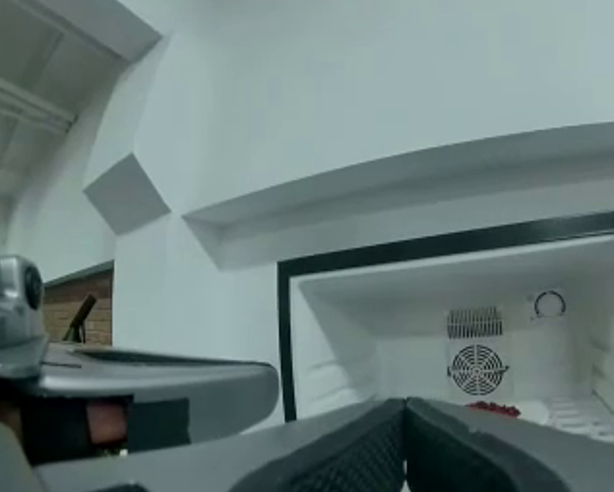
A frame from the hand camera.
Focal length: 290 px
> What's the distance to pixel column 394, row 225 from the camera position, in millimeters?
659 mm
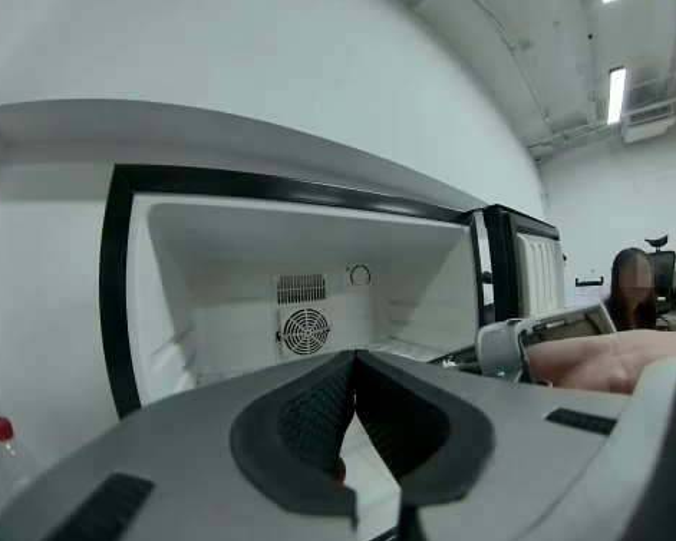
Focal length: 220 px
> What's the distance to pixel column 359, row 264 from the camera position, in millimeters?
429 mm
